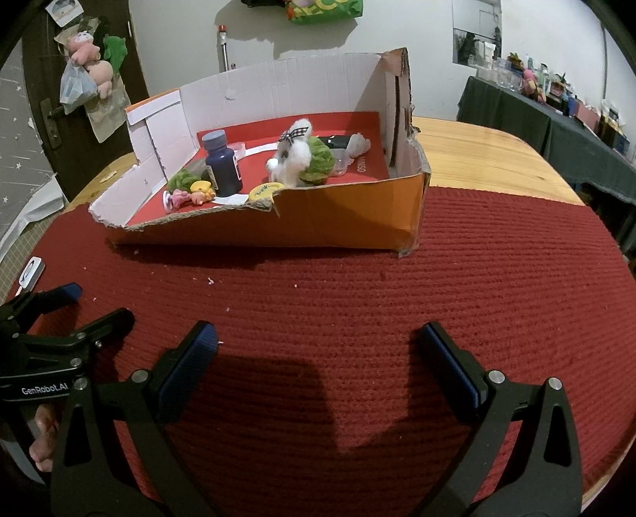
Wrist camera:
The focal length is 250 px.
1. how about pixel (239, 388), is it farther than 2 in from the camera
yes
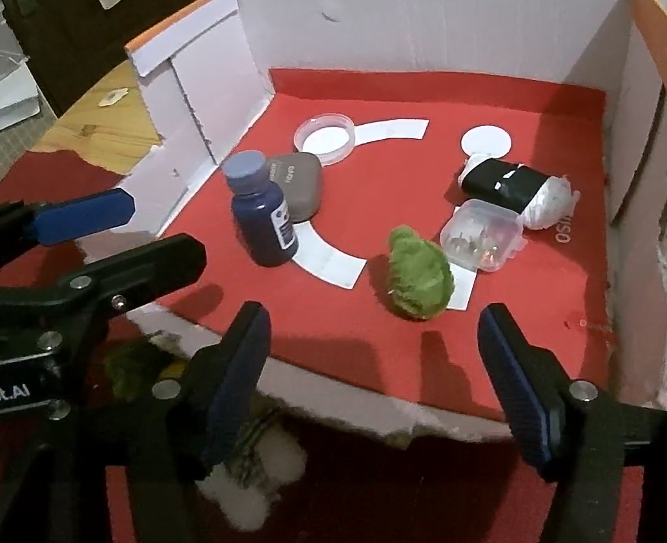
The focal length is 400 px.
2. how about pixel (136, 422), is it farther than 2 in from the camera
yes
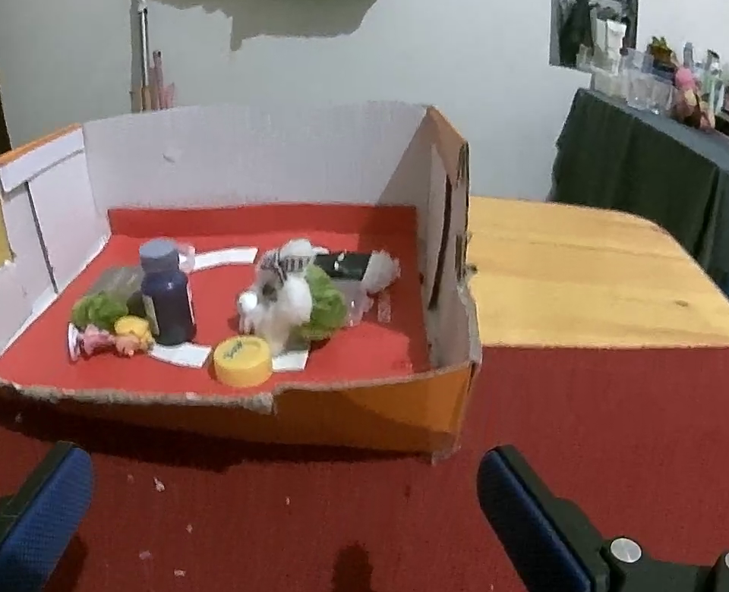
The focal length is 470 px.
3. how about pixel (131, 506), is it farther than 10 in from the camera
no
